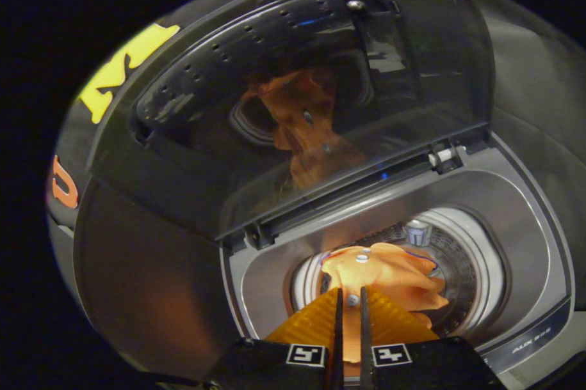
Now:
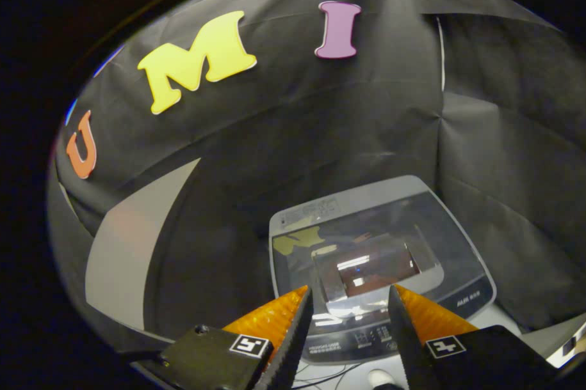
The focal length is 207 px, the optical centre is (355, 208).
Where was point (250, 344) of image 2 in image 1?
on the gripper
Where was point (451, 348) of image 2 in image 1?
on the gripper
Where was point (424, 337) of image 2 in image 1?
on the gripper
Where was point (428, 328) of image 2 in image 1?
on the gripper
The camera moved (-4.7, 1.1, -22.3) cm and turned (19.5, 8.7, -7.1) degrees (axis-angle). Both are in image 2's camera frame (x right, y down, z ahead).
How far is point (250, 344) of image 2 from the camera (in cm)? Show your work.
In image 1: it moves with the camera, so can't triangulate
Depth by eye ≈ 5.9 cm
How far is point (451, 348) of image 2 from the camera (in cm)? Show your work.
In image 1: it moves with the camera, so can't triangulate
Depth by eye ≈ 5.8 cm
